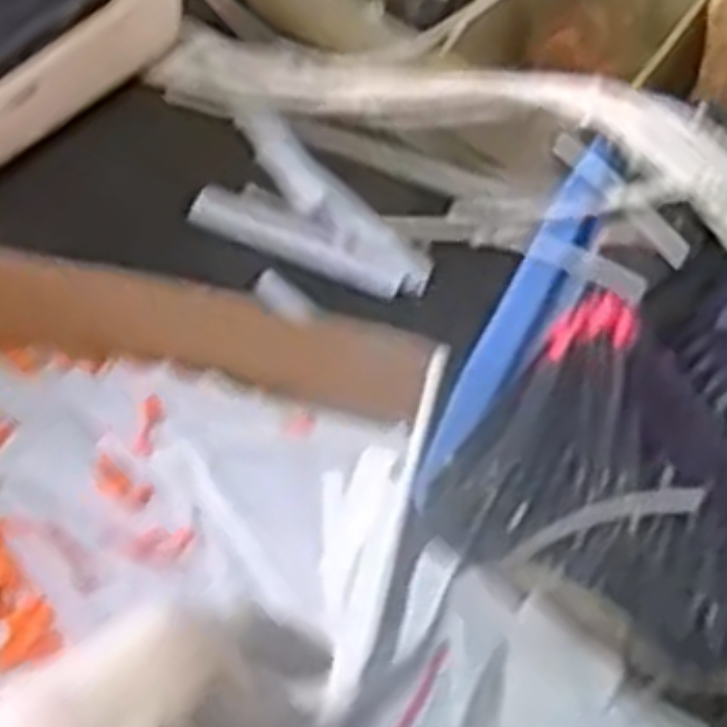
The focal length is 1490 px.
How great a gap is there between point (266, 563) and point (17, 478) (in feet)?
0.36

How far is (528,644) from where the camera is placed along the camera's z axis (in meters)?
0.45

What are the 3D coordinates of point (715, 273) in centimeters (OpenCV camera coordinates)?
(12.4, -3.2, 52.3)

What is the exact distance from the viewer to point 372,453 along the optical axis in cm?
62.4

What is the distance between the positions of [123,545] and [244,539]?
0.162 ft

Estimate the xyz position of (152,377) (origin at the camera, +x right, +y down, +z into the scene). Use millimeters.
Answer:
(-92, 5, 651)

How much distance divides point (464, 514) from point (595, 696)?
0.323 feet

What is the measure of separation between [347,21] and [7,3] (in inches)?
7.13

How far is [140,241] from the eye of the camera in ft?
2.37

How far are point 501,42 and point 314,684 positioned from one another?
337 millimetres

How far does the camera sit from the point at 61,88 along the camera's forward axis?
721 millimetres

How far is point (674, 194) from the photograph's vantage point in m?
0.58

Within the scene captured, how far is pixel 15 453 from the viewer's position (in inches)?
24.94

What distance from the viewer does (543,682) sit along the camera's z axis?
451 mm

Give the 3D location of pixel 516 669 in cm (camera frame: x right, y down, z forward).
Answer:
(4.5, 8.9, 44.5)

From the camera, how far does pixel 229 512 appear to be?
62.9 cm

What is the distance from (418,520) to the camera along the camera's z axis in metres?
0.55
